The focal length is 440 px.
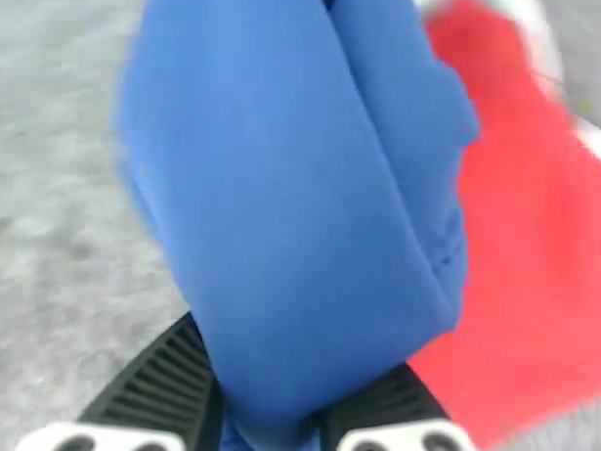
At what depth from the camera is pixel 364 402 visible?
8.8 centimetres

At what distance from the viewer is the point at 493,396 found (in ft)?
0.73

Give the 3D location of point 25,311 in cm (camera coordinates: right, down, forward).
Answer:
(-15.4, 4.8, 24.7)

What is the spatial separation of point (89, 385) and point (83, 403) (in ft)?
0.04

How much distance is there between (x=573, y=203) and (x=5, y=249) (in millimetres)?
303

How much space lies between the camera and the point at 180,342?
0.10 meters

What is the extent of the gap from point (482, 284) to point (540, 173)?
0.214 ft

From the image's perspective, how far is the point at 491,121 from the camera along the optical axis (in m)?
0.23

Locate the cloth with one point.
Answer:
[296, 213]

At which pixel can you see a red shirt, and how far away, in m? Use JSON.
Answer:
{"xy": [515, 244], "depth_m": 0.236}

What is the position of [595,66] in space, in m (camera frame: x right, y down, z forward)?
(0.147, -0.080, 0.224)

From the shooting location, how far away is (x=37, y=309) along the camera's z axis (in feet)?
0.81

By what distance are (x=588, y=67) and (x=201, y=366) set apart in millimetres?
237

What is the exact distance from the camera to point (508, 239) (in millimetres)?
236

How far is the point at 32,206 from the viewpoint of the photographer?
0.774 ft

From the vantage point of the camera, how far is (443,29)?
0.741 ft
